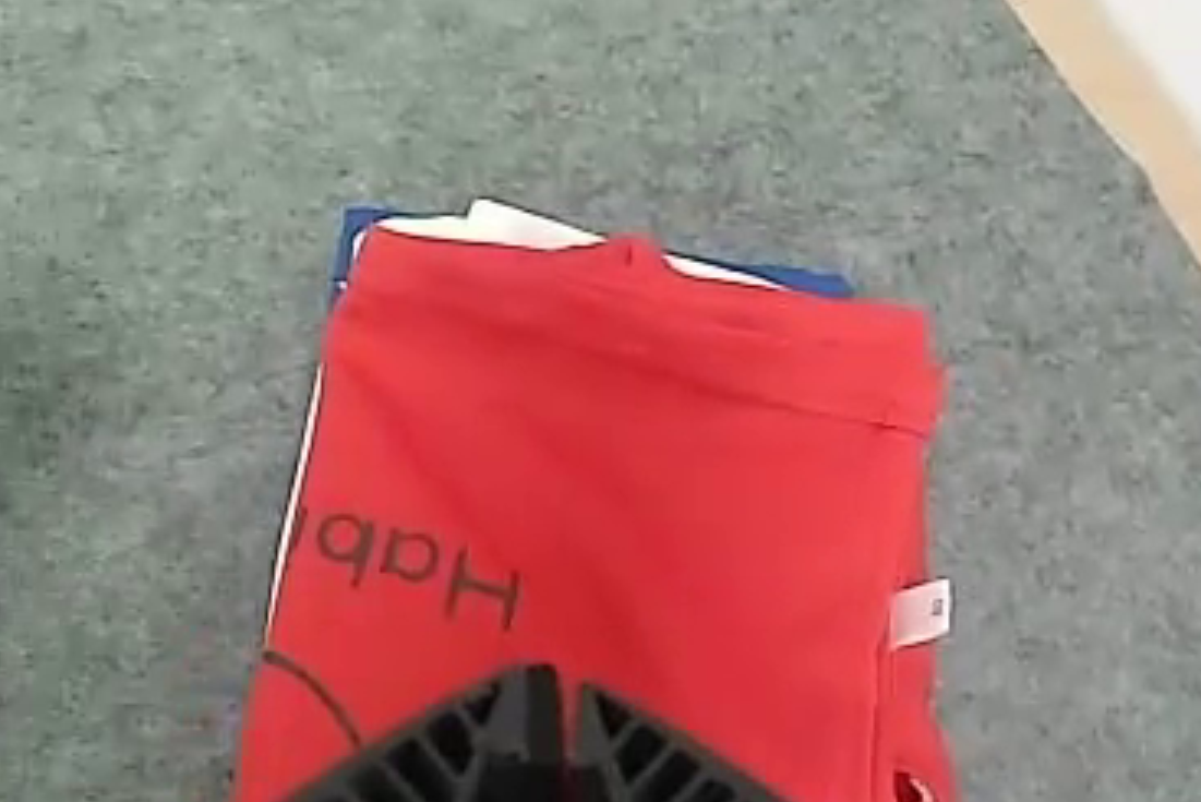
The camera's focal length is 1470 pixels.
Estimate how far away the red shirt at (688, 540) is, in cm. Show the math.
Real size ≈ 15.1 cm
Endpoints: (287, 508), (923, 560)
Apparent size = √((923 − 287)² + (560 − 508)²) = 638 px
Depth = focal length × real size ÷ apparent size = 1470 × 15.1 ÷ 638 = 34.8 cm
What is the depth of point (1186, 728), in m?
0.421
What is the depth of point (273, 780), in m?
0.317
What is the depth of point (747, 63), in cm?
49.1
